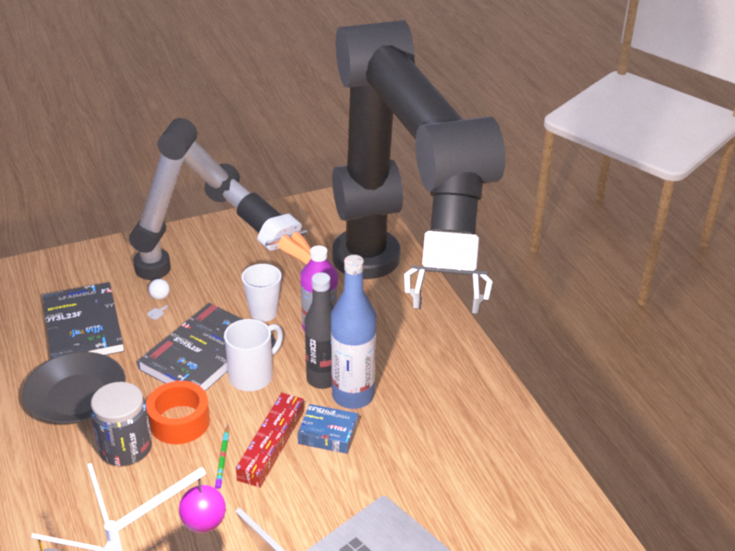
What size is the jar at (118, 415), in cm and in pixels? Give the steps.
Physical size: about 13.8 cm
Edges: (113, 382), (127, 465)
Apparent size = sqrt((127 - 113)^2 + (465 - 382)^2) = 84 px
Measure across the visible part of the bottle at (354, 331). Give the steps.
Physical size: about 7.3 cm
Edges: (331, 331), (375, 331)
Apparent size = 375 - 331 = 44 px
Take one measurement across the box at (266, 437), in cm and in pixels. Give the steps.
Physical size: about 5.0 cm
Edges: (257, 432), (283, 447)
Apparent size = sqrt((283 - 257)^2 + (447 - 432)^2) = 30 px
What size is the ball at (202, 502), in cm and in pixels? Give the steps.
Physical size: about 6.4 cm
Edges: (202, 485), (202, 532)
Apparent size = 532 - 485 = 47 px
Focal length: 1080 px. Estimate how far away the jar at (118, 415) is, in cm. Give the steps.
Distance from the camera = focal length * physical size / apparent size = 1080 * 13.8 / 84 = 177.4 cm
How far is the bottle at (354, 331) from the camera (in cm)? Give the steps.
Distance from the camera = focal length * physical size / apparent size = 1080 * 7.3 / 44 = 179.2 cm
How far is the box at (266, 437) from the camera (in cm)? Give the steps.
Distance from the camera = focal length * physical size / apparent size = 1080 * 5.0 / 30 = 180.0 cm
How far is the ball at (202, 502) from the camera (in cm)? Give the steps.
Distance from the camera = focal length * physical size / apparent size = 1080 * 6.4 / 47 = 147.1 cm
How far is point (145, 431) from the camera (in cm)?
177.1
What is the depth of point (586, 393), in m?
2.84
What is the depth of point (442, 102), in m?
1.76
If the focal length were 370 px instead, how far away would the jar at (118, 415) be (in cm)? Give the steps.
Distance from the camera = focal length * physical size / apparent size = 370 * 13.8 / 84 = 60.8 cm
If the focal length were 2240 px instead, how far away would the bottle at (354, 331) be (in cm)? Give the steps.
Distance from the camera = focal length * physical size / apparent size = 2240 * 7.3 / 44 = 371.6 cm
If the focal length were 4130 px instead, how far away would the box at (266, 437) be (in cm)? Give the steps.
Distance from the camera = focal length * physical size / apparent size = 4130 * 5.0 / 30 = 688.3 cm
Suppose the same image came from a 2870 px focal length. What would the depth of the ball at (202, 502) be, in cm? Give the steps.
Distance from the camera = focal length * physical size / apparent size = 2870 * 6.4 / 47 = 390.8 cm
